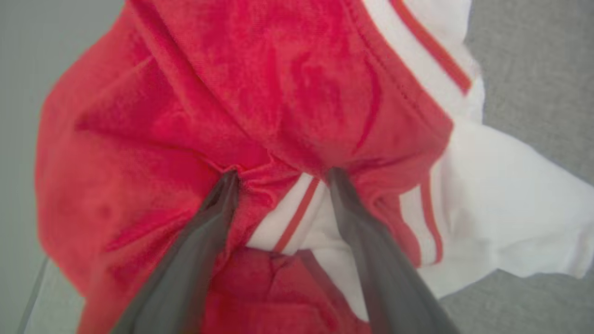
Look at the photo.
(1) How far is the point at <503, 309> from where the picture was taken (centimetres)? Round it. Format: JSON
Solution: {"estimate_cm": 10}
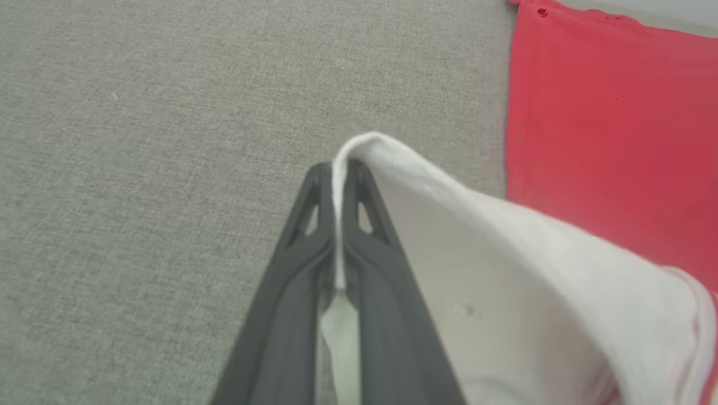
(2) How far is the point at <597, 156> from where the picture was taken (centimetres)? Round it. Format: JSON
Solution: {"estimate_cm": 24}
